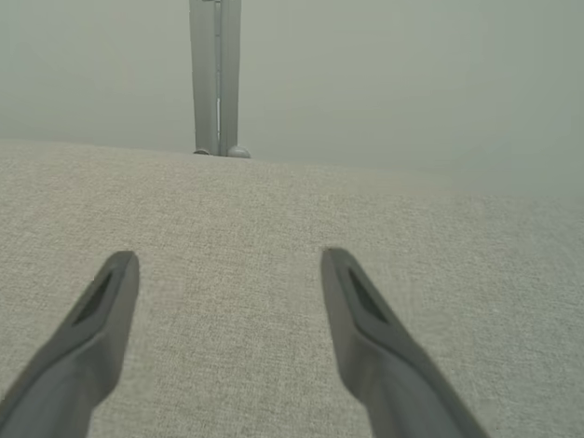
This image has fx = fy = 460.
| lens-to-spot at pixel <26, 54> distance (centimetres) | 59.5 |
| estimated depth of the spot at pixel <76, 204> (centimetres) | 31.7 |
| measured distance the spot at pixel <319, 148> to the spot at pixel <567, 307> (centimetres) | 42.2 |
